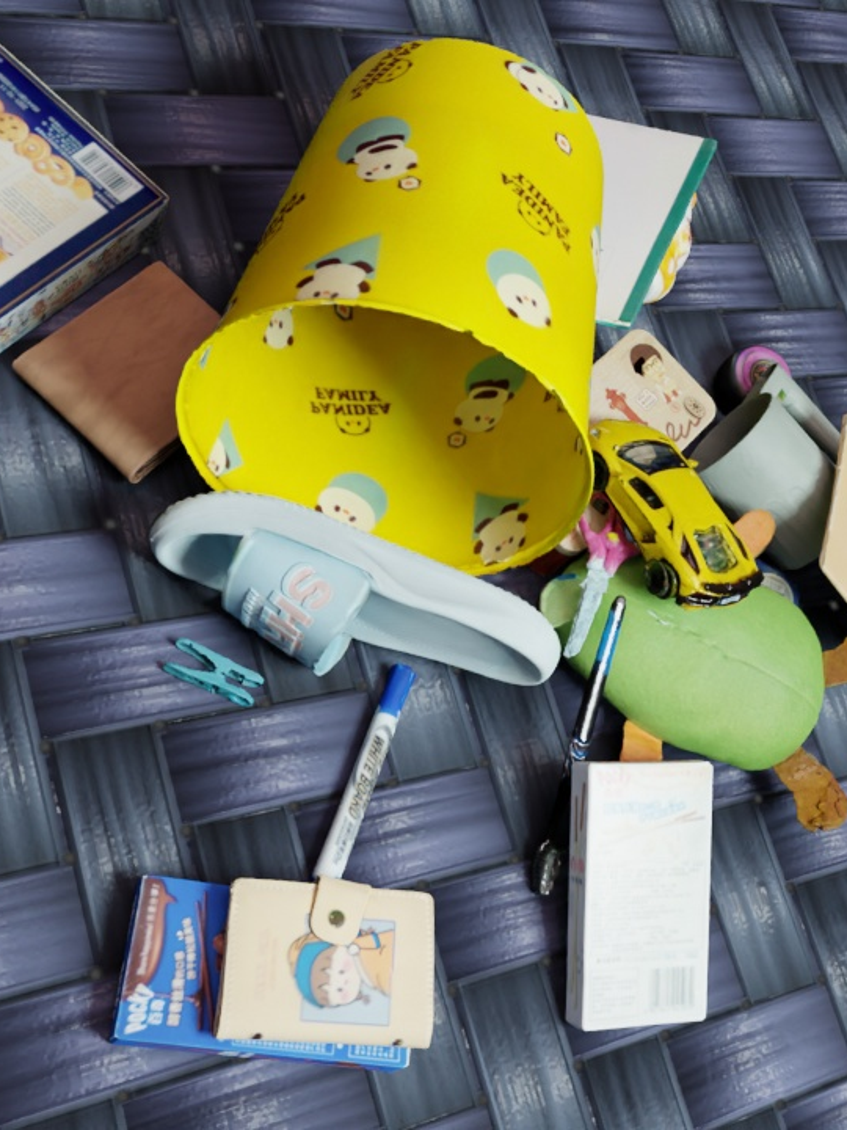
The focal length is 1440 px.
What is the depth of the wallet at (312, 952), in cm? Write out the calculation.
Endpoints: (222, 963), (435, 963)
Physical size: about 11.4 cm
Size in the image = 435 - 222 = 213 px
Distance = focal length * physical size / size in the image = 1440 * 11.4 / 213 = 77.1 cm
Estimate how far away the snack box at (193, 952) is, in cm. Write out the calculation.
Endpoints: (113, 1023), (410, 1055)
Physical size: about 16.1 cm
Size in the image = sqrt((410 - 113)^2 + (1055 - 1023)^2) = 299 px
Distance = focal length * physical size / size in the image = 1440 * 16.1 / 299 = 77.5 cm
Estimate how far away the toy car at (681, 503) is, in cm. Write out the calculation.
Endpoints: (592, 424), (732, 602)
Physical size: about 14.3 cm
Size in the image = sqrt((732 - 592)^2 + (602 - 424)^2) = 226 px
Distance = focal length * physical size / size in the image = 1440 * 14.3 / 226 = 91.1 cm
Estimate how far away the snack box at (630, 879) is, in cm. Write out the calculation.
Endpoints: (642, 762), (636, 1029)
Physical size: about 16.1 cm
Size in the image = sqrt((642 - 636)^2 + (1029 - 762)^2) = 267 px
Distance = focal length * physical size / size in the image = 1440 * 16.1 / 267 = 86.8 cm
